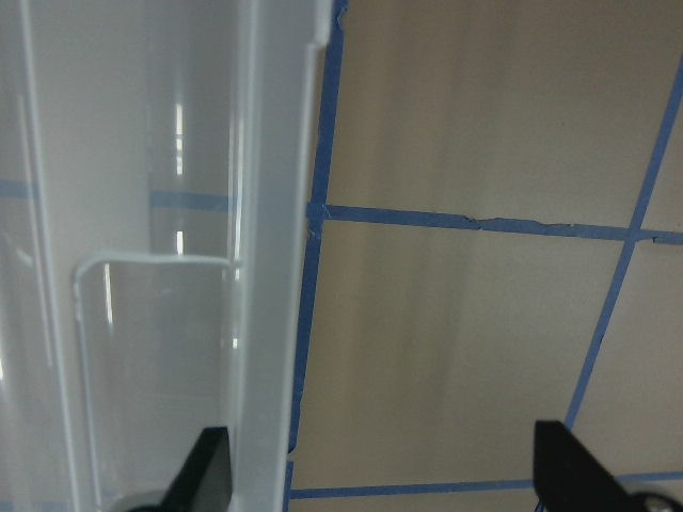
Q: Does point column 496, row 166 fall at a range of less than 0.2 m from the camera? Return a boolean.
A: False
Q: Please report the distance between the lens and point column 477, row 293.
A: 0.368 m
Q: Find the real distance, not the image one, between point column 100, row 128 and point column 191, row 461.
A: 0.225 m
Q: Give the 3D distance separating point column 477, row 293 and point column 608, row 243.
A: 0.106 m
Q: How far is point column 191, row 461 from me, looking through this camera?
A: 0.125 m
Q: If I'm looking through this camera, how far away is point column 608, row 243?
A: 0.372 m
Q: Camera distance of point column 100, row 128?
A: 0.283 m
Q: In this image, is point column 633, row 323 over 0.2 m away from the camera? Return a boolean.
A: True
